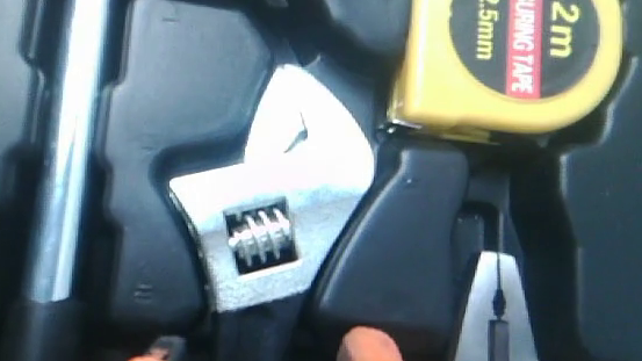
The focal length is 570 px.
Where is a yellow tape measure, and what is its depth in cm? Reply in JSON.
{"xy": [514, 45], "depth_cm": 14.9}
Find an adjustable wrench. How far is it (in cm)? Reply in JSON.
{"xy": [276, 218], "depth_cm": 14.0}
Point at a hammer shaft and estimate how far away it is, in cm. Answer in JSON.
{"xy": [74, 144], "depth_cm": 13.7}
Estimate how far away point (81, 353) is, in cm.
13.2
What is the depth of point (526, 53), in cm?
14.9
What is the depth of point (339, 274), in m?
0.138
